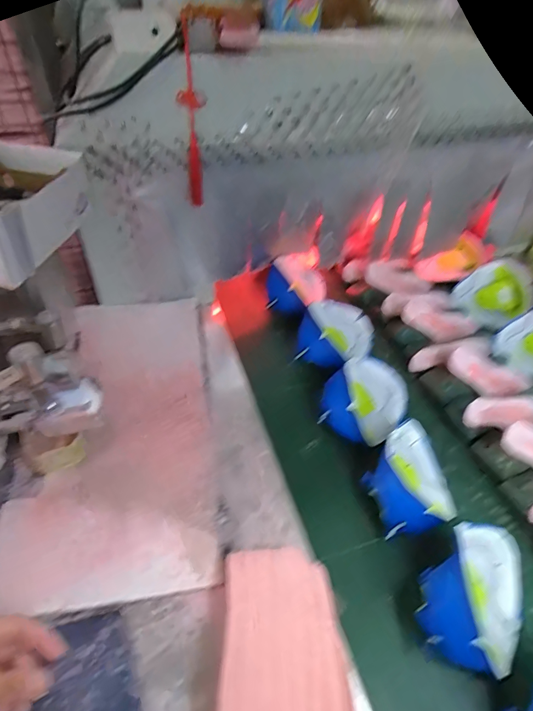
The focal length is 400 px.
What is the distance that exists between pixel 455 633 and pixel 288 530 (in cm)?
22.7

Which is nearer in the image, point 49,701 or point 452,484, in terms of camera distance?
point 49,701

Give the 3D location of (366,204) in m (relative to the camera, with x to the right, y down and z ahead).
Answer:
(0.218, -0.330, 0.878)

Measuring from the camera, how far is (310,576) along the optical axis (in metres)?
0.481

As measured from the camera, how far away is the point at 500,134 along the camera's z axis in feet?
2.809

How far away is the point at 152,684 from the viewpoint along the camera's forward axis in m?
0.439

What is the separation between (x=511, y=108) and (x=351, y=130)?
1.195 feet

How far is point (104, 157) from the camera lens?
61.6 cm

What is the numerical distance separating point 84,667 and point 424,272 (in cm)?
105.3

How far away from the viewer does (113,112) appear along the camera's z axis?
598 mm

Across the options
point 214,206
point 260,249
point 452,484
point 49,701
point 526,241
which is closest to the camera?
point 49,701

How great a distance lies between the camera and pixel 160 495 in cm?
58.4

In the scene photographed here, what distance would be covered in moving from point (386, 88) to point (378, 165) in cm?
13.6

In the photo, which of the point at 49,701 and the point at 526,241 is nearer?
the point at 49,701

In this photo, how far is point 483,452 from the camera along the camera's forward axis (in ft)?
2.235

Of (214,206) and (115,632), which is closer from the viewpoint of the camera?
(115,632)

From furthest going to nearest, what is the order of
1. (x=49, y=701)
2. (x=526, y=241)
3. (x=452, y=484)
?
(x=526, y=241), (x=452, y=484), (x=49, y=701)

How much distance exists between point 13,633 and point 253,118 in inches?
29.34

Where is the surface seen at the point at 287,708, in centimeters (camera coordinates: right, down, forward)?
(2.0, 33.9, 38.4)

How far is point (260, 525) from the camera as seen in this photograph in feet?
1.869

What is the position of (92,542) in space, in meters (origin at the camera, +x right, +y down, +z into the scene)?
(-0.231, 0.247, 0.530)

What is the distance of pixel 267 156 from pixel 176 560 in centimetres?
67.5

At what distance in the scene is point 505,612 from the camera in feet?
1.707
